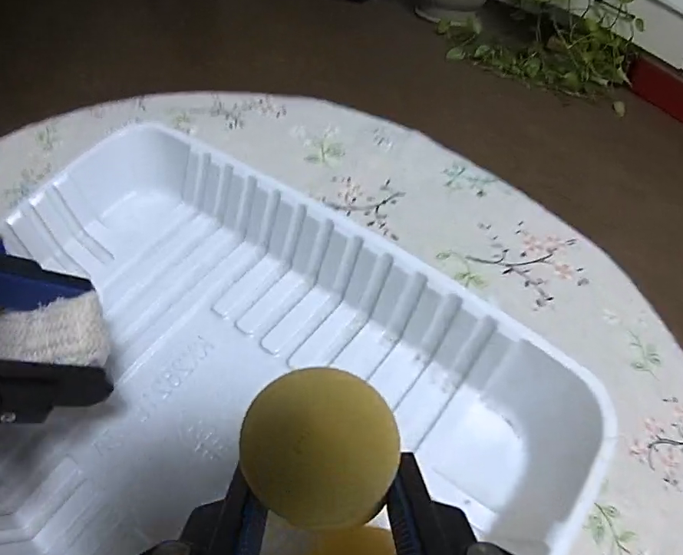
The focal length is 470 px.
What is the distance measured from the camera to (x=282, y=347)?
18.5 cm

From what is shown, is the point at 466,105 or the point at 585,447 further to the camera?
the point at 466,105

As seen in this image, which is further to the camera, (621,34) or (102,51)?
(102,51)

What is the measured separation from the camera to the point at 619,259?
870 millimetres

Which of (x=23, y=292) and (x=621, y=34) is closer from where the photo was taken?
(x=23, y=292)

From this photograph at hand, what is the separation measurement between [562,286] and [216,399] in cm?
16.7

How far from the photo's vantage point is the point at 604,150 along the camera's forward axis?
1.098m

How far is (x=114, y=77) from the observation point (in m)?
1.270

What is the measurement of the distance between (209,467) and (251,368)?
0.139 ft

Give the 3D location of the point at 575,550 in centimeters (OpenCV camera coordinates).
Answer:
(9.0, 9.8, 13.9)

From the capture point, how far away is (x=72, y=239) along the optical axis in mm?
216

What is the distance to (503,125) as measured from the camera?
1.112m

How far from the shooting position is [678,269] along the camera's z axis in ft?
2.842

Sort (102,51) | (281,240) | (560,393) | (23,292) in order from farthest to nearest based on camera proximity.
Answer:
(102,51)
(281,240)
(560,393)
(23,292)

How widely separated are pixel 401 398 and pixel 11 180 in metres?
0.278

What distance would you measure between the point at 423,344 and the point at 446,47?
1.448m

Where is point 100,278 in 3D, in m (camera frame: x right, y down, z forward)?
(-0.114, -0.003, 0.203)

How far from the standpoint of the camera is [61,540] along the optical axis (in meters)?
0.131

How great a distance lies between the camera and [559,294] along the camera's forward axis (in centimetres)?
20.9

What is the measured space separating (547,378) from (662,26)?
147.6 cm

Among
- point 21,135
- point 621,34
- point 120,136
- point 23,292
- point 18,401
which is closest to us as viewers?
point 18,401

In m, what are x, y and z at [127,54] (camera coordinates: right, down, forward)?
(-0.712, -0.792, 1.369)

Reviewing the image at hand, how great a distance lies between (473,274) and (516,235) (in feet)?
0.128
